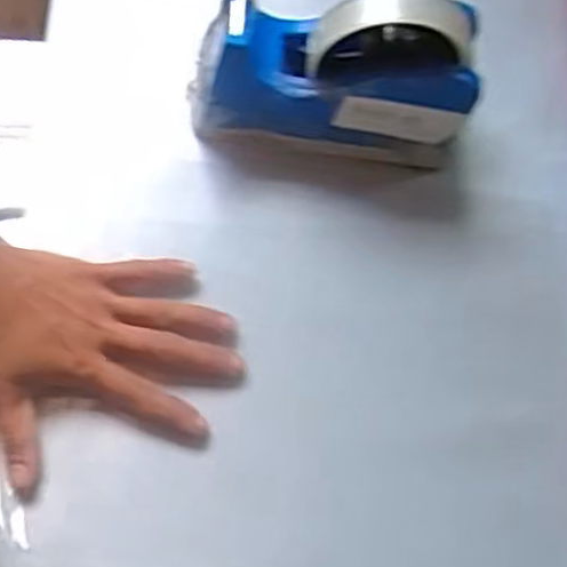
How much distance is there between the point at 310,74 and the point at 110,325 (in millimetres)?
184

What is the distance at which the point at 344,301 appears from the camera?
0.472 m

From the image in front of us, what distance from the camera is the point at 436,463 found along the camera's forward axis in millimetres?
455

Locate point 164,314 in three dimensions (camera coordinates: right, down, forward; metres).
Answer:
(-0.069, 0.018, 0.435)

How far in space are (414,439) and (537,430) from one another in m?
0.070

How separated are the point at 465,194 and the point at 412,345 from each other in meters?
0.106

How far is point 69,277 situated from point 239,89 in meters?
0.149

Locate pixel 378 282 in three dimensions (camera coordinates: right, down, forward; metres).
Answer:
(0.054, 0.000, 0.478)

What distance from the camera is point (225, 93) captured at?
18.13 inches

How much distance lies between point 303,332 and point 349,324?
2.8 centimetres

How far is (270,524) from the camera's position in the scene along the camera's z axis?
42.9cm

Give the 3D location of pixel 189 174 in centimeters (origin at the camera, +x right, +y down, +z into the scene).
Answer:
(-6.0, -6.8, 48.2)

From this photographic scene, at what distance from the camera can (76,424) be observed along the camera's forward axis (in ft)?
1.366

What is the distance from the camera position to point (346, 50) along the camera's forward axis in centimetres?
45.6

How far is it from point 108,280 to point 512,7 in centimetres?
33.7

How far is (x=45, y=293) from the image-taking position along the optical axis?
40.1cm

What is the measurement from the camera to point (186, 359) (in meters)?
0.429

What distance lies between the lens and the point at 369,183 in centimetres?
51.3
